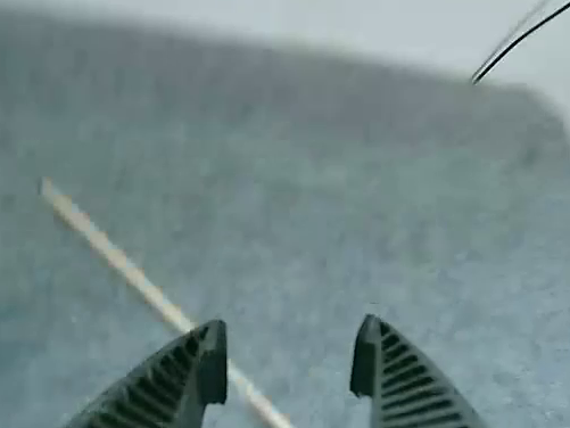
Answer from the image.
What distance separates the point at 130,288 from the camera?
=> 25.4 centimeters
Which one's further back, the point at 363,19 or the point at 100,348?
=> The point at 363,19
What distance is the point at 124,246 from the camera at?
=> 26.5 centimeters
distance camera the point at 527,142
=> 45.7 centimeters
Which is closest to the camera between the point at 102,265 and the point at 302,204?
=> The point at 102,265
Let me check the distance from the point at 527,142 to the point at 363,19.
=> 17.7 centimeters
